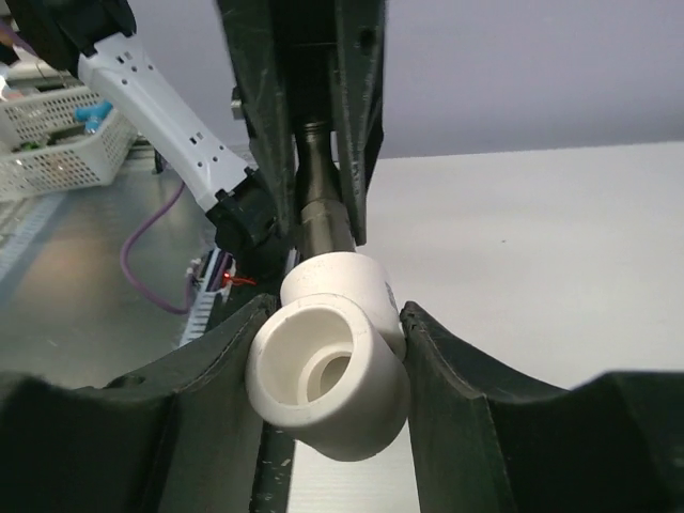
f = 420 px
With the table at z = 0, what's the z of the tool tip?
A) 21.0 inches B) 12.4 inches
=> B
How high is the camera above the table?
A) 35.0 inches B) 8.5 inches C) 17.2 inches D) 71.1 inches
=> C
